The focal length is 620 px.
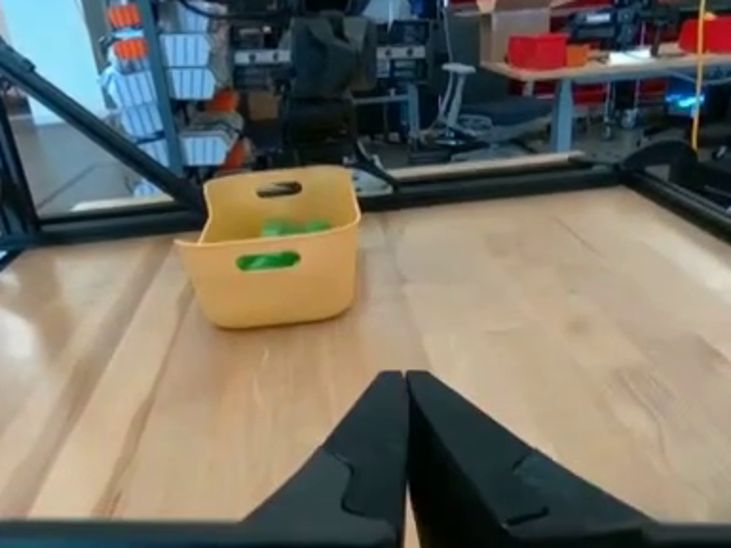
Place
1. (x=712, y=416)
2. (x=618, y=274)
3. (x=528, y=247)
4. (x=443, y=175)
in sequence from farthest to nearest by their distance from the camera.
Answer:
1. (x=443, y=175)
2. (x=528, y=247)
3. (x=618, y=274)
4. (x=712, y=416)

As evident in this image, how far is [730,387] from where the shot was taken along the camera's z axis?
0.373 m

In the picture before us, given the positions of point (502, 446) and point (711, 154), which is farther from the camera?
point (711, 154)

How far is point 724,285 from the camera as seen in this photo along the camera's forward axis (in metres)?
0.488

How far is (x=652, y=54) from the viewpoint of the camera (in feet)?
8.186

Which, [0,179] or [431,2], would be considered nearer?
[0,179]

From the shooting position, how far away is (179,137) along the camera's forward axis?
2712 mm

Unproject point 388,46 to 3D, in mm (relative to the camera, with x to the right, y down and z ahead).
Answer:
(20, -202, 550)

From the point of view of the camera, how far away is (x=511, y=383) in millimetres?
391

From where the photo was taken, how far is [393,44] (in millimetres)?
552

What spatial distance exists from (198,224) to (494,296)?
371 millimetres

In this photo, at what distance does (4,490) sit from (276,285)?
21.5 cm

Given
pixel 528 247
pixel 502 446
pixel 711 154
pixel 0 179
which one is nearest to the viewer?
pixel 502 446

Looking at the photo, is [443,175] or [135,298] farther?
[443,175]

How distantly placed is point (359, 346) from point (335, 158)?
33.0 centimetres

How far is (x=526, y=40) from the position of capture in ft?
8.017

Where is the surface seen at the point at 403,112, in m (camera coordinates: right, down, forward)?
(0.251, -1.083, 4.174)

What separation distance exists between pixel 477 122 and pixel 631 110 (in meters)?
1.544

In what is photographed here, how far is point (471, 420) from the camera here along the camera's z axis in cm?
8.3

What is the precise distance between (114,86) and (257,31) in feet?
7.625

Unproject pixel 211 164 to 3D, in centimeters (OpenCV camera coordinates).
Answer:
(-71.3, -50.9, 283.5)

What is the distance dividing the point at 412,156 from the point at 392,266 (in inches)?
136.46

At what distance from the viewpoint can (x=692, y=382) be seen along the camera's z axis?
1.251ft
